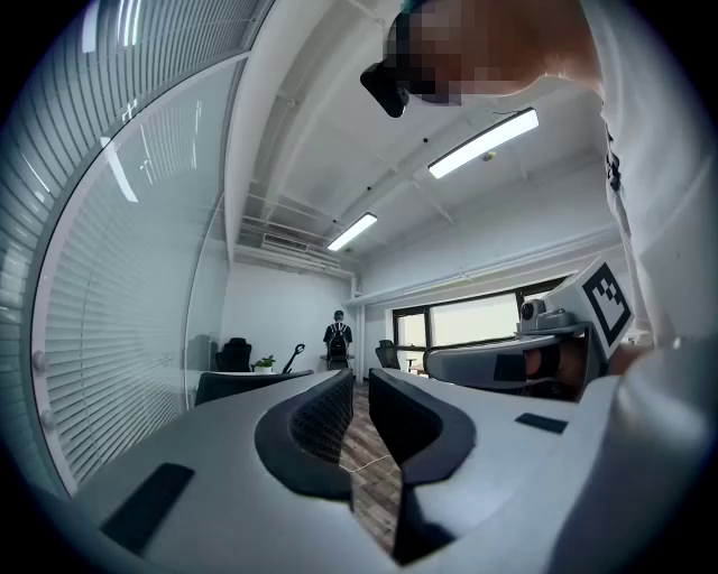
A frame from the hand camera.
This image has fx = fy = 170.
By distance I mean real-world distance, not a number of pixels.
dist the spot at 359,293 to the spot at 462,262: 260 cm
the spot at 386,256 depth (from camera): 405 cm
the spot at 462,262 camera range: 266 cm
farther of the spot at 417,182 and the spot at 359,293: the spot at 359,293
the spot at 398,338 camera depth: 372 cm
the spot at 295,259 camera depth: 351 cm
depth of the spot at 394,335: 381 cm
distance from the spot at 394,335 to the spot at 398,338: 13 cm
